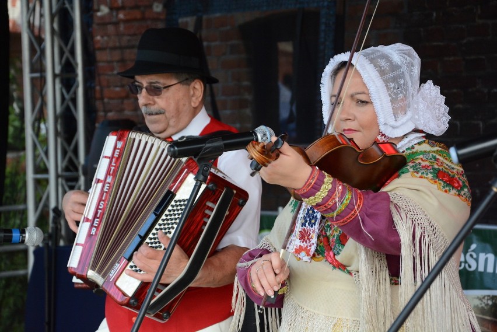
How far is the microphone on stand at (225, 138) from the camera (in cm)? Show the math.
Edges: (167, 151), (273, 132)
True size ≈ 24.2 cm
Apparent size = √((273 − 167)² + (151 − 132)²) = 108 px
Focal length ≈ 1240 px
Distance from the camera = focal length × true size ÷ apparent size = 1240 × 24.2 ÷ 108 = 277.9 cm
